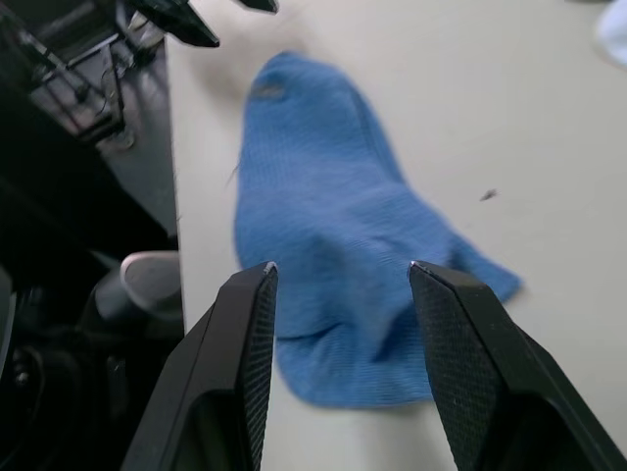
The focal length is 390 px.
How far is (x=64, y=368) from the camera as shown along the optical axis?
266 millimetres

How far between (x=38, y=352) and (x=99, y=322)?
9.5 cm

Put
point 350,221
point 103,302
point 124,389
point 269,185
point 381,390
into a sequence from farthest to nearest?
point 103,302 → point 124,389 → point 269,185 → point 350,221 → point 381,390

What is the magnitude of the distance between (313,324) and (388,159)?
0.097 metres

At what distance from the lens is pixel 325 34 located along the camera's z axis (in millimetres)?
294

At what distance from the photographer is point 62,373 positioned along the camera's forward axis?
10.31 inches

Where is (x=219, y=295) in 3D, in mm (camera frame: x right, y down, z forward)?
(-18, 12, 75)

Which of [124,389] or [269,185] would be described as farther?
[124,389]

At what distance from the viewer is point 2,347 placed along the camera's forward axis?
0.696ft

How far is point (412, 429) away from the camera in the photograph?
0.135 meters

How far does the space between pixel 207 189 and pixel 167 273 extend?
17.0cm

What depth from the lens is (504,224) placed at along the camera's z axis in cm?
16.5

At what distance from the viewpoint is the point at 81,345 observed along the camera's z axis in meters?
0.294

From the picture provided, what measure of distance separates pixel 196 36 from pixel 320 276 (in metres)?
0.184

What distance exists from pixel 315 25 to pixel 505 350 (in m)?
0.310

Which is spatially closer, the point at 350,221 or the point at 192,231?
the point at 350,221

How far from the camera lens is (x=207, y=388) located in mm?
57

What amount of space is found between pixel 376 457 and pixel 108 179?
86.3 cm

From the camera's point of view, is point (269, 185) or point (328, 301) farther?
point (269, 185)

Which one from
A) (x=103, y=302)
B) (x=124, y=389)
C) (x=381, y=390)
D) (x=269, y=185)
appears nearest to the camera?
(x=381, y=390)

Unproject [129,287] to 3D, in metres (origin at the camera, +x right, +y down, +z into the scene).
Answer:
(-0.174, 0.051, 0.361)

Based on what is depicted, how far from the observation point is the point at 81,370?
275mm

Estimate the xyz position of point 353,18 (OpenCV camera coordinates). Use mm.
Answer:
(30, -167, 294)
